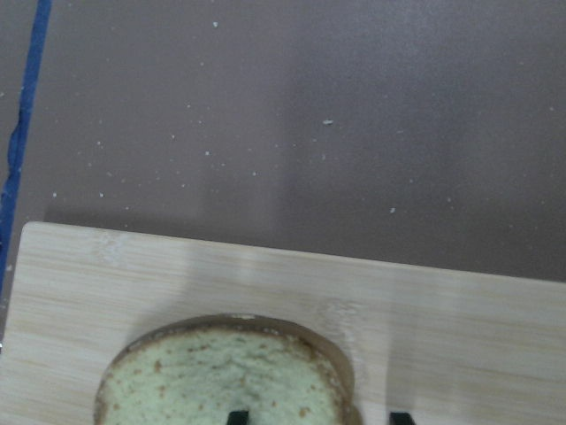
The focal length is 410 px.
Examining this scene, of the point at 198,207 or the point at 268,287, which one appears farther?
the point at 198,207

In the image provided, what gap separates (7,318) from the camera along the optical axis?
0.660 ft

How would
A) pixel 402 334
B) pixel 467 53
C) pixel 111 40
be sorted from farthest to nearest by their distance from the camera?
pixel 111 40, pixel 467 53, pixel 402 334

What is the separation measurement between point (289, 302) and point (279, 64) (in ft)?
0.380

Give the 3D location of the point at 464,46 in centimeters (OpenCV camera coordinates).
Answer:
(8.2, -7.5, 18.5)

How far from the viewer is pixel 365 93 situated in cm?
19.3

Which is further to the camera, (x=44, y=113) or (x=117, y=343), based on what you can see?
(x=44, y=113)

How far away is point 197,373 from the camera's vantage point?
0.516 ft

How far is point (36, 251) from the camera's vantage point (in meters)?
0.202

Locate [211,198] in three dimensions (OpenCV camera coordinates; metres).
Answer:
(-0.036, -0.006, 0.203)

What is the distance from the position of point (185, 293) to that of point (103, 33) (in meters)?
0.154

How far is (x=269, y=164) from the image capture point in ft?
0.652

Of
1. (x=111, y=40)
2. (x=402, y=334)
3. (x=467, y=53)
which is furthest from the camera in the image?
(x=111, y=40)

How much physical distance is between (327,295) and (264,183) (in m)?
0.062

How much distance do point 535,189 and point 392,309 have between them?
0.261ft

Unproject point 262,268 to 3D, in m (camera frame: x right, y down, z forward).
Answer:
(-0.010, 0.025, 0.178)

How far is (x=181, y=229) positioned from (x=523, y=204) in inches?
6.14

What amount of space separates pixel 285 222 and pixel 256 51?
8.8 cm

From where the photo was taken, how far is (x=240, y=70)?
20.8 cm

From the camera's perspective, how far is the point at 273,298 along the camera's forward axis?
176 millimetres

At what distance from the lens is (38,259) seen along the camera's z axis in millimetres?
202

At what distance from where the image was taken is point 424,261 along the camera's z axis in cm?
17.9

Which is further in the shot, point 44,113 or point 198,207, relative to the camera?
point 44,113
